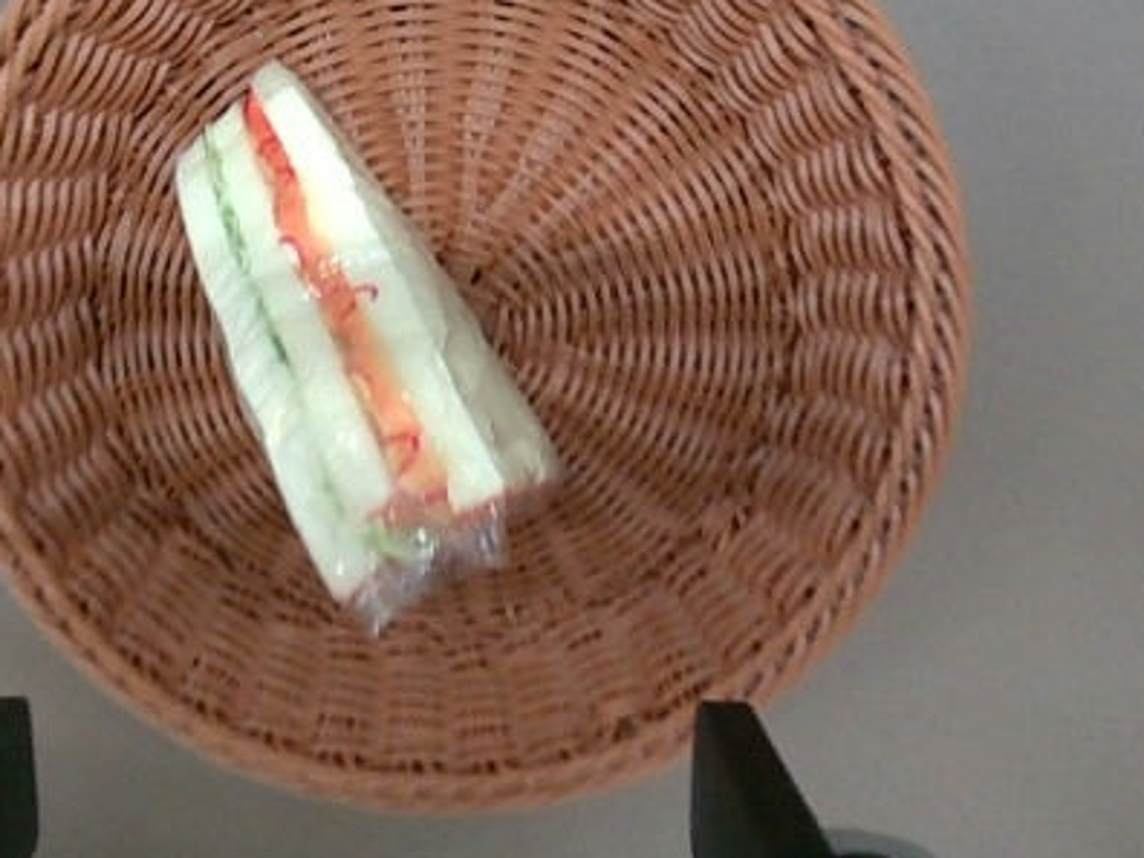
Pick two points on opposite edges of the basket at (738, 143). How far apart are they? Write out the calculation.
True size ~ 28.8 cm
Edge pixels: (1, 562), (881, 24)
Apparent size = sqrt((881 - 1)**2 + (562 - 24)**2) = 1031 px
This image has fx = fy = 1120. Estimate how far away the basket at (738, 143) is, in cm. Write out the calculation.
Depth = focal length * true size / apparent size = 1120 * 28.8 / 1031 = 31.3 cm
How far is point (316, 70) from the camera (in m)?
0.34
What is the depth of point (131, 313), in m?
0.35
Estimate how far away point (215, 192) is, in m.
0.31
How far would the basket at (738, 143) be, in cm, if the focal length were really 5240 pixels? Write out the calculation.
Depth = focal length * true size / apparent size = 5240 * 28.8 / 1031 = 146.4 cm
